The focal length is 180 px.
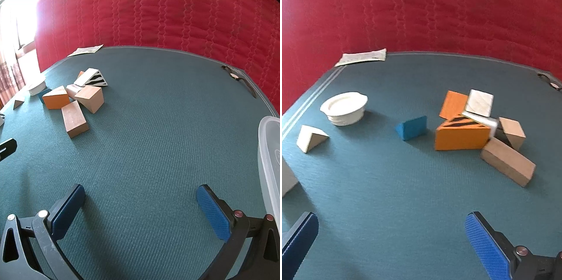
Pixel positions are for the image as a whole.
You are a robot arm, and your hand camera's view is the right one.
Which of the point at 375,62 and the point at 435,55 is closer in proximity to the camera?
the point at 375,62

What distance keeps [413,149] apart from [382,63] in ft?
1.090

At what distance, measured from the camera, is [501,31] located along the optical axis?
490mm

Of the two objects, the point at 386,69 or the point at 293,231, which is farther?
the point at 386,69

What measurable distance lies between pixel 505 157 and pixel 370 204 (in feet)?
0.450

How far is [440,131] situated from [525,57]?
1.951 feet

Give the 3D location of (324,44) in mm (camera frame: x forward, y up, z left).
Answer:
(511, 358, 327)

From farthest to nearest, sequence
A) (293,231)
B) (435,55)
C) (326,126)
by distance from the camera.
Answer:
(435,55) > (326,126) > (293,231)

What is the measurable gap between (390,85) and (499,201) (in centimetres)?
26.6

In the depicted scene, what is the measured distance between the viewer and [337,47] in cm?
52.1

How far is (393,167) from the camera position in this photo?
0.565 ft

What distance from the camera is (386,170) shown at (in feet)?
0.554

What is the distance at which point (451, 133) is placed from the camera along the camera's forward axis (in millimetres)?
178

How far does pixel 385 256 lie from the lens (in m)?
0.106

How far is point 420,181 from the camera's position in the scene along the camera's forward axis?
16.0 cm

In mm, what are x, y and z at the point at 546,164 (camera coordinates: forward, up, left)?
(183, -24, -158)

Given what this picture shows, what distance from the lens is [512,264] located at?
56mm
